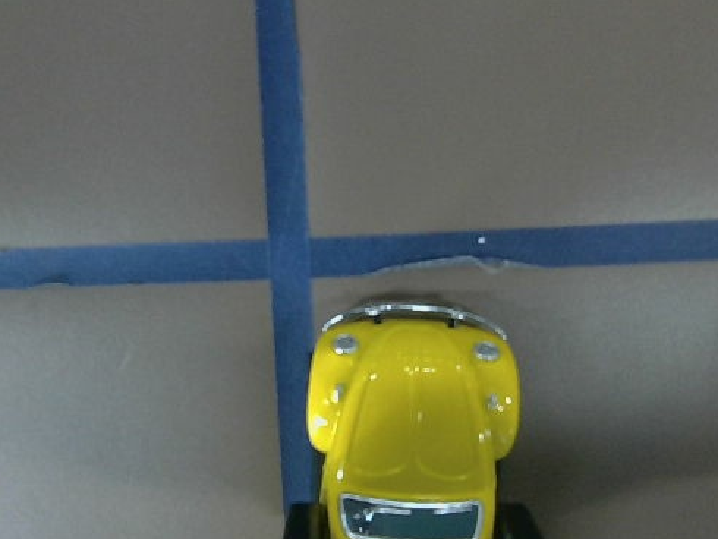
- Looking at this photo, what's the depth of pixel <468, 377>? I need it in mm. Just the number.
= 138
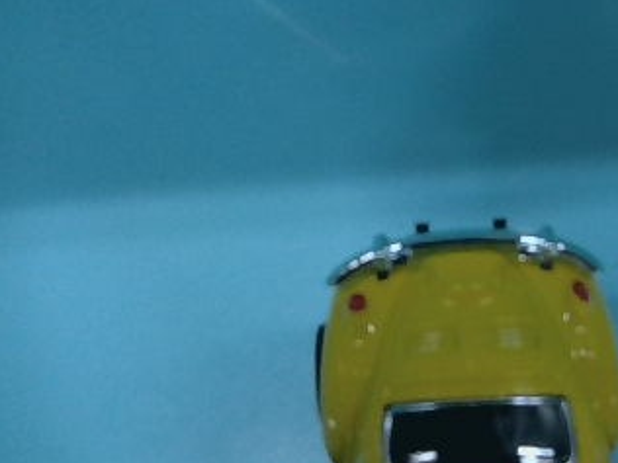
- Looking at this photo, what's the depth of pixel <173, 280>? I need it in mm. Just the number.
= 208
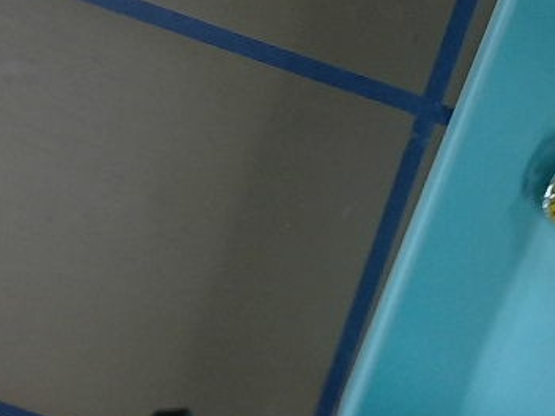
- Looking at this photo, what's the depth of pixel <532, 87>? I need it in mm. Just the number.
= 354
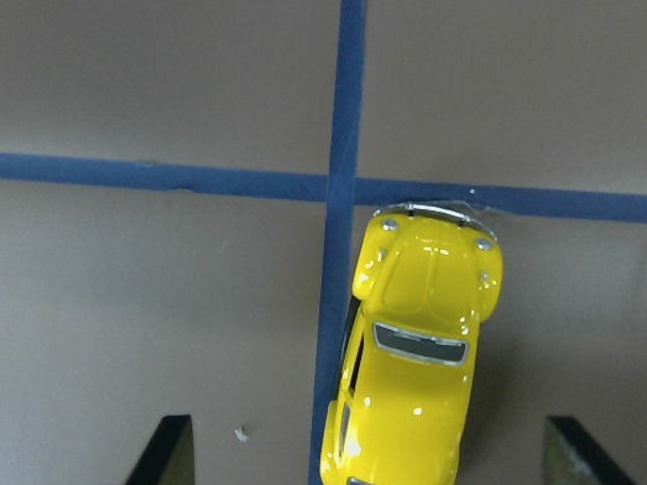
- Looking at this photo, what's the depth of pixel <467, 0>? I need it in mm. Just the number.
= 198
